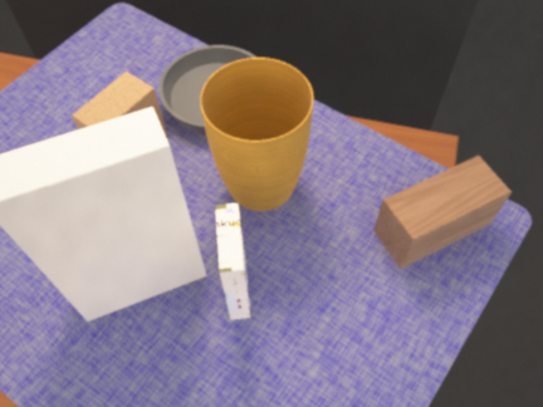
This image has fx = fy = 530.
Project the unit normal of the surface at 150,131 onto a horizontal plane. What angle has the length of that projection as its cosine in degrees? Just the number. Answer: 90
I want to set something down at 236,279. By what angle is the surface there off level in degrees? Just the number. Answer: 90
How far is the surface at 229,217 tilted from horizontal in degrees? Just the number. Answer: 0
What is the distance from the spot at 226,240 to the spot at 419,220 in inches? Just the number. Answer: 6.9
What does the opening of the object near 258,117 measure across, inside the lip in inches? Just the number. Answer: 3.7
